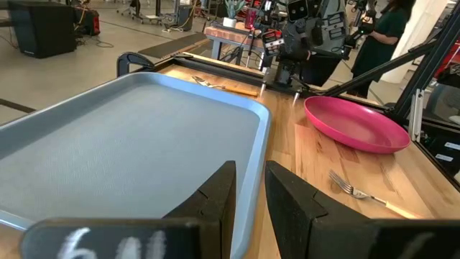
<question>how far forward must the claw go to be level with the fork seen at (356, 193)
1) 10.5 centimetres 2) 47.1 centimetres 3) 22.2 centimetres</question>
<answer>3</answer>
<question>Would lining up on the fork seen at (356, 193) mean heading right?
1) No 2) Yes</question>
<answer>2</answer>
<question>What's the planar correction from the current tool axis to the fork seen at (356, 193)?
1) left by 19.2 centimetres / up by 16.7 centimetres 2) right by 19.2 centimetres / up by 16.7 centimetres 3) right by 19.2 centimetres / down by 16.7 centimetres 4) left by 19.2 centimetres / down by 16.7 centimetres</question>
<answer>3</answer>
